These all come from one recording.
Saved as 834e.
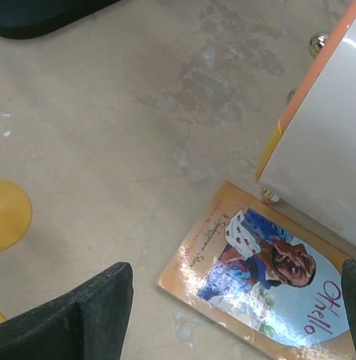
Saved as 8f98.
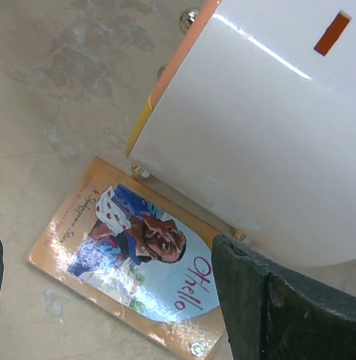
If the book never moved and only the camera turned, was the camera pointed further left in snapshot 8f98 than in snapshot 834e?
no
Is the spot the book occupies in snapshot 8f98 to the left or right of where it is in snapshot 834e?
left
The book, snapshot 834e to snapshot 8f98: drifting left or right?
left
